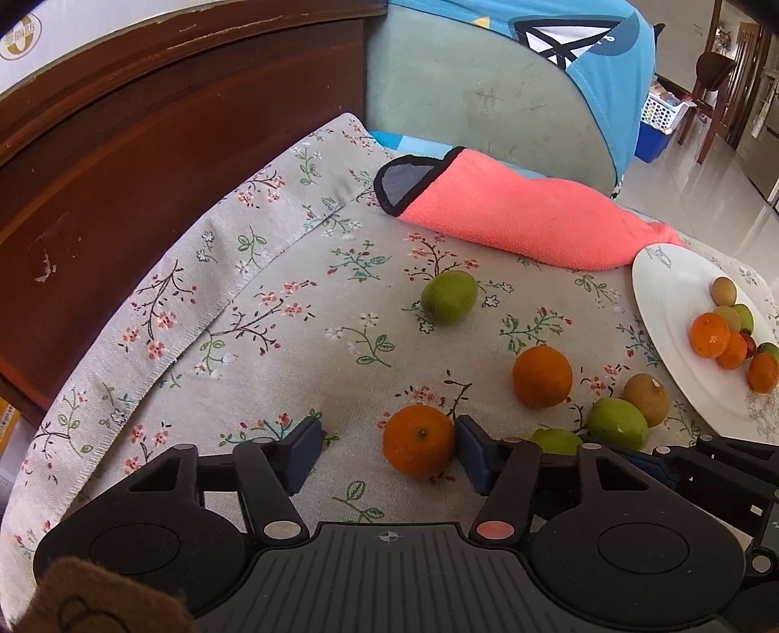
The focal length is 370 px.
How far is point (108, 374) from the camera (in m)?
0.156
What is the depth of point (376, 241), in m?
0.260
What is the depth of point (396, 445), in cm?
14.9
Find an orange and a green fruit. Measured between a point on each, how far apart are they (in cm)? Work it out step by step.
Orange: at (417, 445), depth ≈ 14.5 cm
Green fruit: at (615, 420), depth ≈ 15.3 cm
Offset across the image ≈ 10.0 cm
Depth offset = 15.3 - 14.5 = 0.8 cm
Total distance = √(offset across the image² + depth offset²) = √(10.0² + 0.8²) = 10.0 cm
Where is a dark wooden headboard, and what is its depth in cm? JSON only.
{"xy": [131, 137], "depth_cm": 14.6}
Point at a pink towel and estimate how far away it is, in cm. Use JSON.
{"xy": [469, 196], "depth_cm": 25.5}
